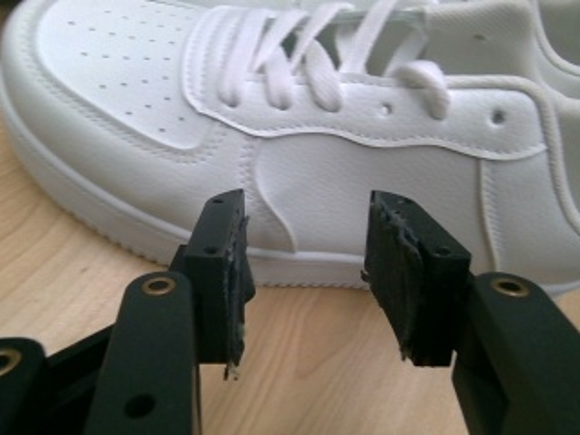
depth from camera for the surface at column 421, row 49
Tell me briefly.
About 139 mm.
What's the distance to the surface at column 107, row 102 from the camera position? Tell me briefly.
126 mm or so.
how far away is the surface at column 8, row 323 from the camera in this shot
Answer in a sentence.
I'd estimate 134 mm.
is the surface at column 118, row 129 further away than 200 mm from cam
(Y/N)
N
